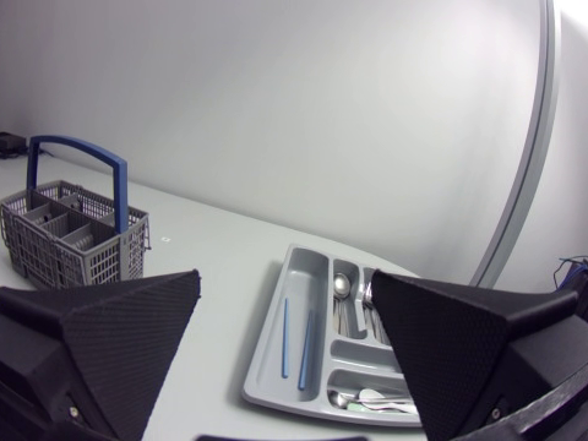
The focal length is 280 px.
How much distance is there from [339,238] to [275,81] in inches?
19.45

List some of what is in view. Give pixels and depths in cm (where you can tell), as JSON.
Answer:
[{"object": "organizer", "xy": [263, 366]}, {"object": "basket", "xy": [63, 256], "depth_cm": 23.9}]

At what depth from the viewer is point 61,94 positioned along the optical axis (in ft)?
2.268

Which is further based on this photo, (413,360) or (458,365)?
(413,360)

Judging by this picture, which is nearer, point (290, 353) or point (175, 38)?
point (290, 353)

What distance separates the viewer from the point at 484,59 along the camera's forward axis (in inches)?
24.36

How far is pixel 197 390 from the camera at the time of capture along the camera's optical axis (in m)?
0.260

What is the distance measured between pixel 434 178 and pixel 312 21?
578 millimetres

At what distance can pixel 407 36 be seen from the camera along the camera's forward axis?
2.042ft

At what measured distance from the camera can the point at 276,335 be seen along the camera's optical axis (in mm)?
385

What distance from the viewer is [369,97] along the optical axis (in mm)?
694

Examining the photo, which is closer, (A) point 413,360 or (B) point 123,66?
(A) point 413,360

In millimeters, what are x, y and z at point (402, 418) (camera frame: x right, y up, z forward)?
(128, -234, 249)

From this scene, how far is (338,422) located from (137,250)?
35.3cm

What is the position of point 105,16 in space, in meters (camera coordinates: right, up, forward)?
(-0.651, 0.696, 0.597)

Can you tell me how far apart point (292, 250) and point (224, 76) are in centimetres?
51.8

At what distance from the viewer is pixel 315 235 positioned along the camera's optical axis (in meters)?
0.837

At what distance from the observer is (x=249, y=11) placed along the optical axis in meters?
0.616
